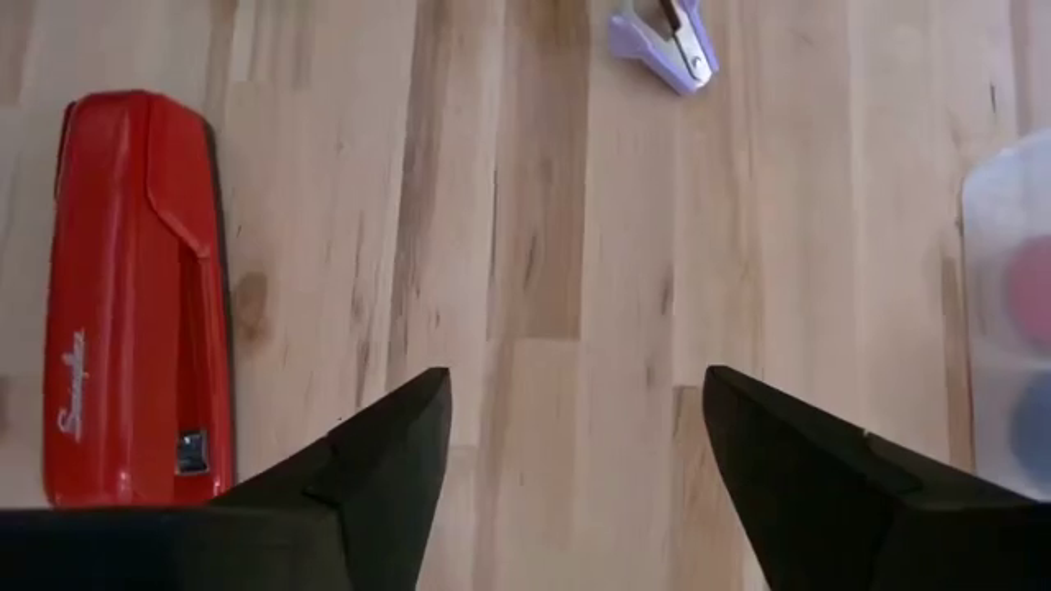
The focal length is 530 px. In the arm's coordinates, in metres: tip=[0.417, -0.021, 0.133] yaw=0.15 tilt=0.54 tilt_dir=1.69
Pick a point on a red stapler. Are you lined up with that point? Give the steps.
Red stapler: pixel (137, 352)
Spot straight below the gripper: (549, 393)
Gap right in the picture ≈ -0.155 m
Gap up in the picture ≈ 0.014 m
Picture right, in the arm's axes = (cos(yaw), sin(yaw)) = (cos(0.15), sin(0.15)) = (0.989, 0.149)
Picture up, in the arm's axes = (-sin(yaw), cos(yaw)) = (-0.149, 0.989)
Move = gap right × picture right + gap up × picture up = -0.155 × (0.989, 0.149) + 0.014 × (-0.149, 0.989) = (-0.155, -0.009) m
Goal = tip + move = (0.417, -0.021) + (-0.155, -0.009) = (0.262, -0.030) m
Distance to move = √((-0.155)² + (-0.009)²) = 0.155 m
Lined up (within 0.02 m)? 0.155 ≥ 0.02, so no
